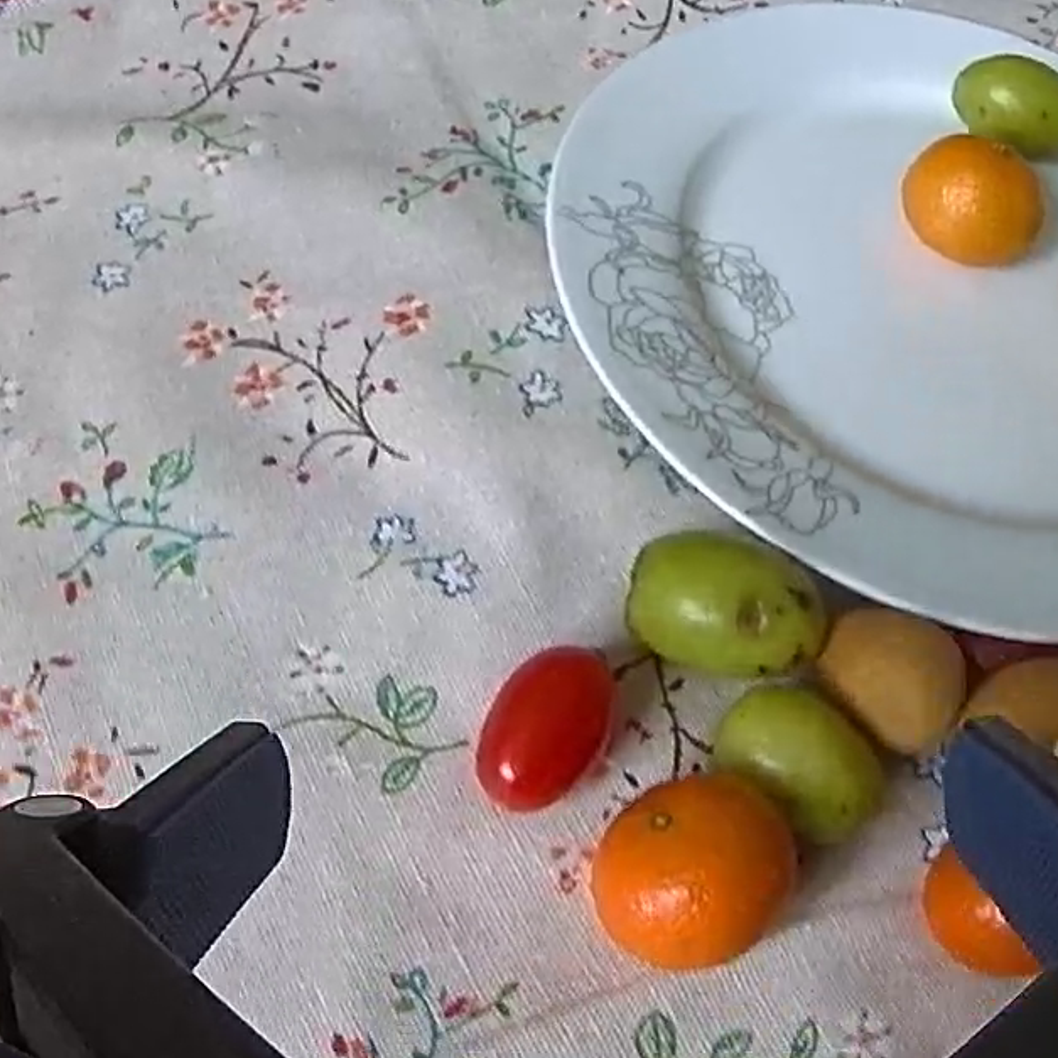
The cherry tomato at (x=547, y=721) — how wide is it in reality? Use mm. roughly 21 mm
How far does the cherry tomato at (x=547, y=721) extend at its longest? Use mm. roughly 30 mm
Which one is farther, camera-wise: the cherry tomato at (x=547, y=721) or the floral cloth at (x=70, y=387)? the floral cloth
